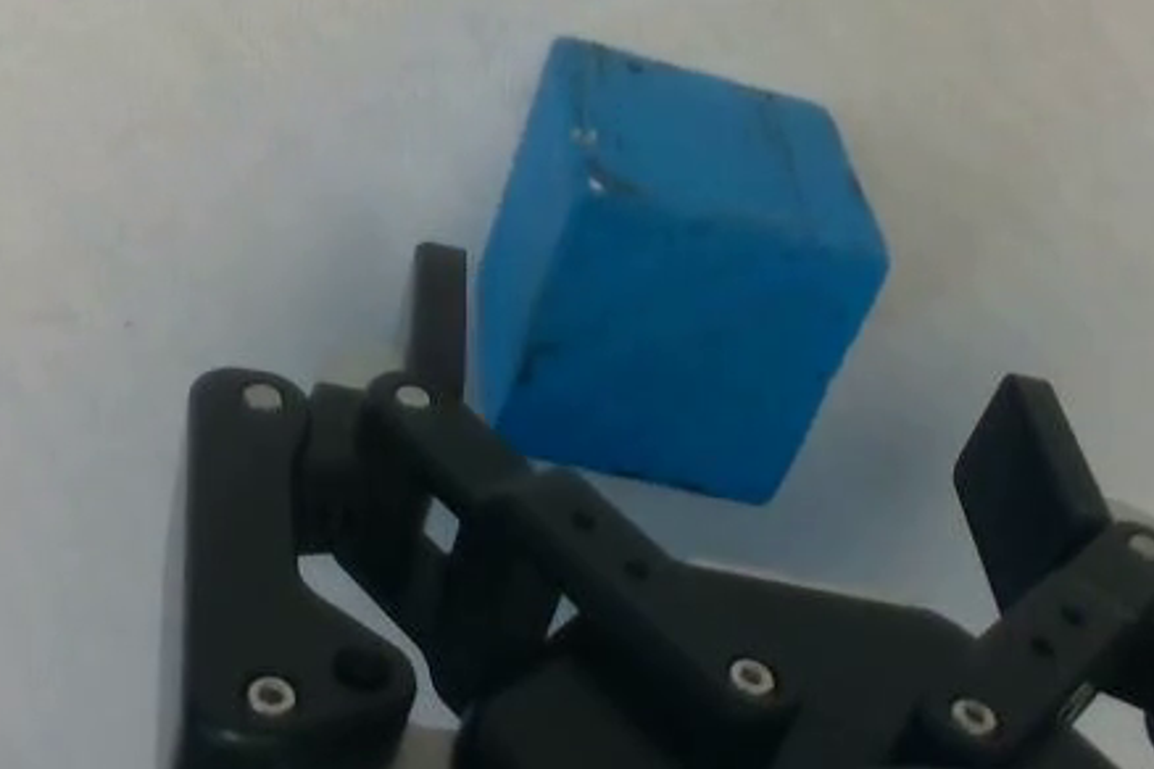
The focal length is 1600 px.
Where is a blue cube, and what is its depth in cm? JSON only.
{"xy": [681, 264], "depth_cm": 22.8}
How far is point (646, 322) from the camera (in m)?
0.23
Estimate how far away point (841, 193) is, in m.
0.24
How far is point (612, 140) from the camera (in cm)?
23.4
